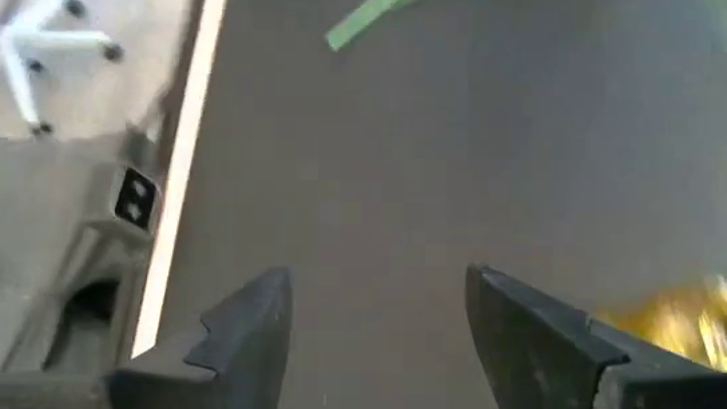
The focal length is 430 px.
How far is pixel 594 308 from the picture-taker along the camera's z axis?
0.896ft

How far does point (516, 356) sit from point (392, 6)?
381 mm

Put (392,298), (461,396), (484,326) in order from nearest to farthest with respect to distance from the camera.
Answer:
(484,326) → (461,396) → (392,298)

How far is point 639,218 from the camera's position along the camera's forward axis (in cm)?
29.3

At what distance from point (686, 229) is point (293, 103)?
11.74 inches

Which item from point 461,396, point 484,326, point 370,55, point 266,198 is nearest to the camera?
point 484,326

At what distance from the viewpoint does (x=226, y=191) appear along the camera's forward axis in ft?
1.12

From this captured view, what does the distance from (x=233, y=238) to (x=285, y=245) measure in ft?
0.14

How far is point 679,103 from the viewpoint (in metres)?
0.32

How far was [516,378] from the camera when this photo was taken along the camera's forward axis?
0.08 m

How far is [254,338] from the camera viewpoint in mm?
70

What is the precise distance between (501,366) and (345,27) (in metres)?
0.37

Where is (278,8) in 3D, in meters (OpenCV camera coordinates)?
(-0.082, -0.189, 0.419)

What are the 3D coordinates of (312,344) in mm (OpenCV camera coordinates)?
(-34, 92, 285)

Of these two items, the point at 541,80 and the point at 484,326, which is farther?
the point at 541,80

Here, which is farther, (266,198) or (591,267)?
(266,198)

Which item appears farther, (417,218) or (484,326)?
(417,218)

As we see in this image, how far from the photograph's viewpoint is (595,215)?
0.30 metres

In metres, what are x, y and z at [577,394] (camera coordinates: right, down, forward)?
(0.032, 0.028, 0.065)

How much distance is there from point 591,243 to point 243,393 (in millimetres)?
279

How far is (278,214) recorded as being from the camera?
32.7cm

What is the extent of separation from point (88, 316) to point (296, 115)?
0.726 ft

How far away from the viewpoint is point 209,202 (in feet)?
1.11
